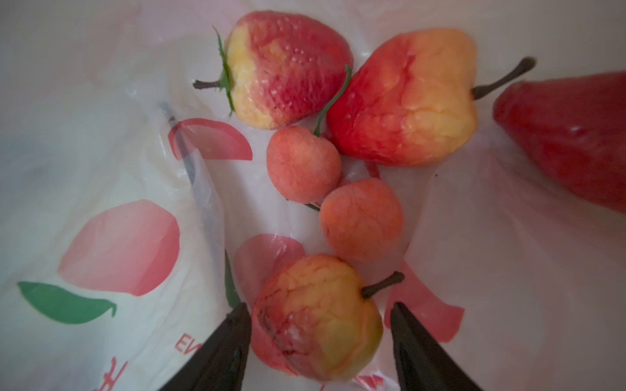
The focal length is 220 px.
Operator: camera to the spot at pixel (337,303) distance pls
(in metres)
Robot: 0.090
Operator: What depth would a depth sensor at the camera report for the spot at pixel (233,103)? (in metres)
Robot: 0.124
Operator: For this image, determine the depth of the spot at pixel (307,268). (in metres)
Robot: 0.099
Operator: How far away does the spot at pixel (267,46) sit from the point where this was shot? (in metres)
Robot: 0.111
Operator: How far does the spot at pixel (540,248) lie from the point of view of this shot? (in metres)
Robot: 0.106
